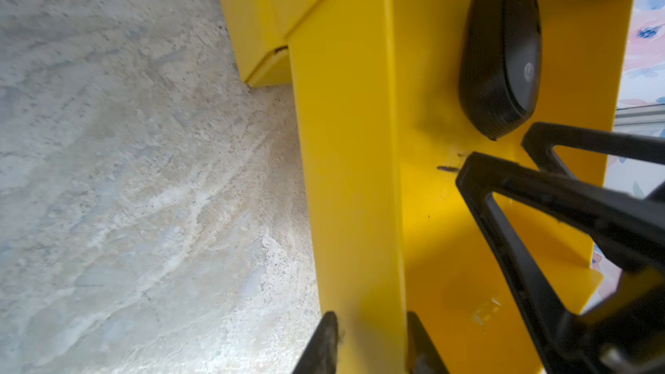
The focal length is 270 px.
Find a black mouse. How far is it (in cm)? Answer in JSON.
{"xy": [503, 44], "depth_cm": 14.2}
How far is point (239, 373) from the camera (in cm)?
16.9
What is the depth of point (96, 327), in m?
0.13
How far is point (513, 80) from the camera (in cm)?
14.5
